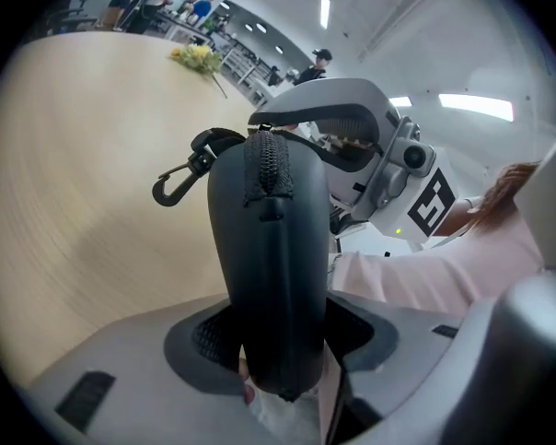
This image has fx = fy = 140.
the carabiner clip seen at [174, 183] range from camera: 16.6 centimetres.
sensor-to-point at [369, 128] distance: 8.0 centimetres.
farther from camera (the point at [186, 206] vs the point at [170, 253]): The point at [186, 206].
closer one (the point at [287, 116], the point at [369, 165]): The point at [287, 116].
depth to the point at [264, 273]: 6.5 centimetres.
